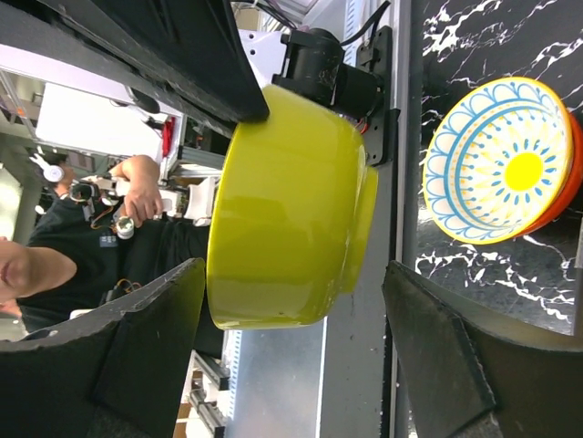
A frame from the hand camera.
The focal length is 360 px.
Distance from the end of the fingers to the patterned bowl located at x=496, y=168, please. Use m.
0.238 m

